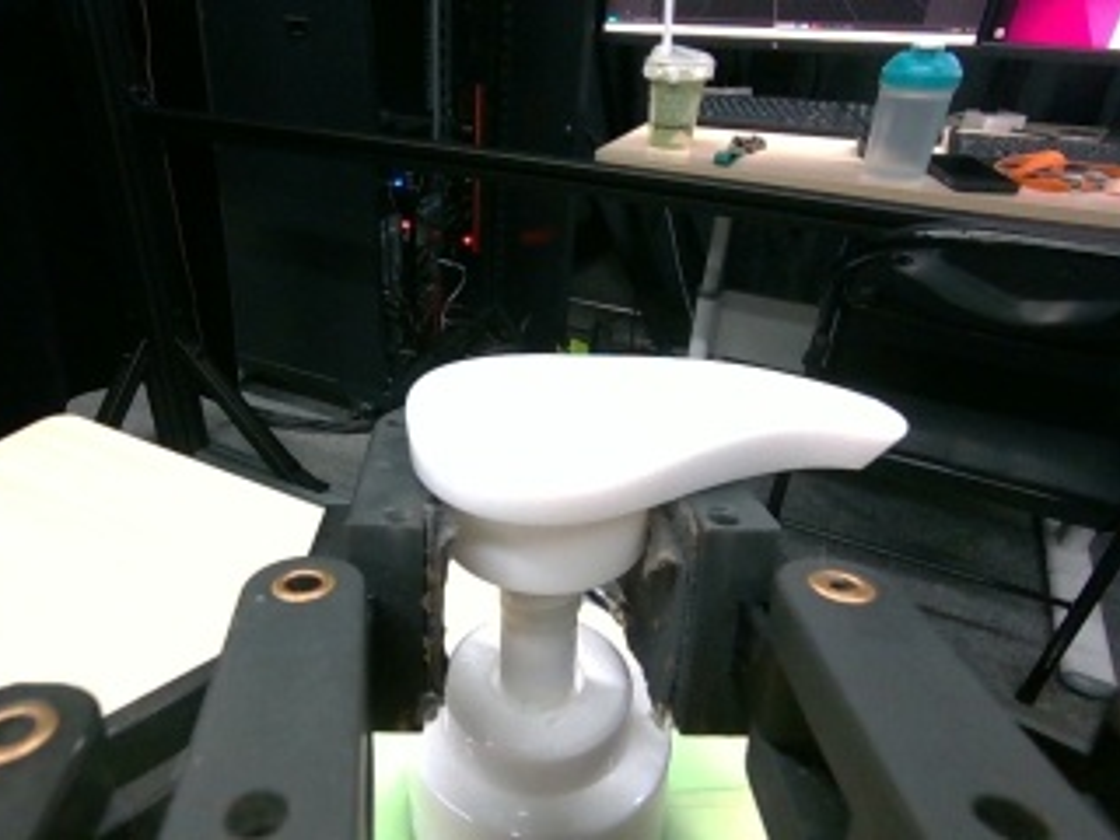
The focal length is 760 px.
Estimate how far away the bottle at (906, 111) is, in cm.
92.1
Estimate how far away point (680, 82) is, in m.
1.09
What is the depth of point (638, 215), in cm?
196.0
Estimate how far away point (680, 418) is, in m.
0.08
